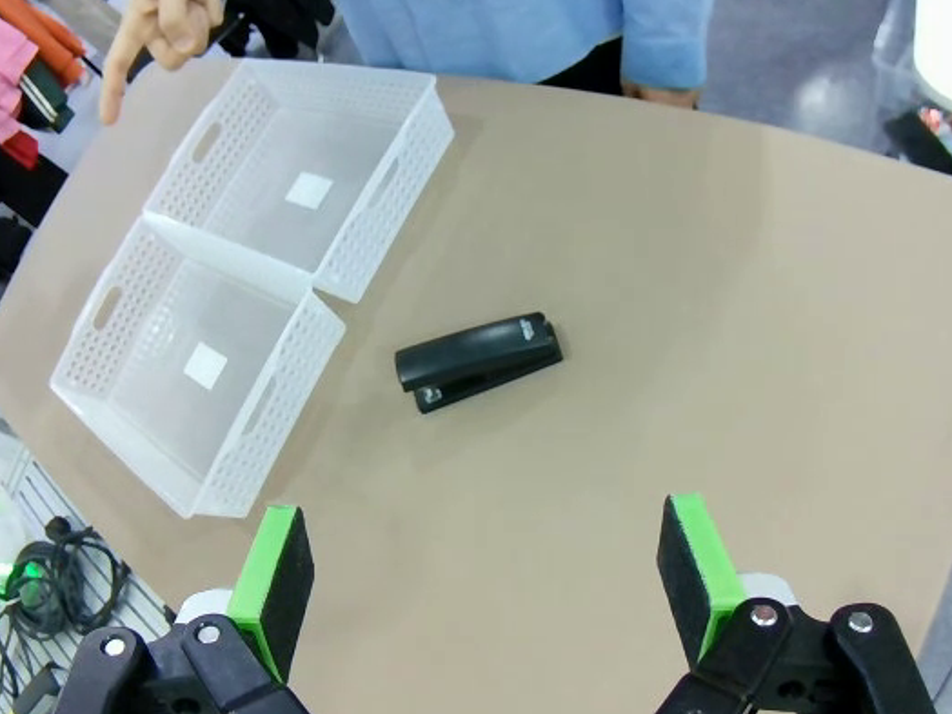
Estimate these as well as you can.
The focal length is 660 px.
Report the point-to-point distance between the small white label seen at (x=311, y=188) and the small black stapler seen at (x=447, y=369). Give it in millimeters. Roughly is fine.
302 mm.
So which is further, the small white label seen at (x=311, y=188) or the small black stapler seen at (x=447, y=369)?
The small white label.
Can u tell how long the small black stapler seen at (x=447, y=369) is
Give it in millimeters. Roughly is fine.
115 mm.
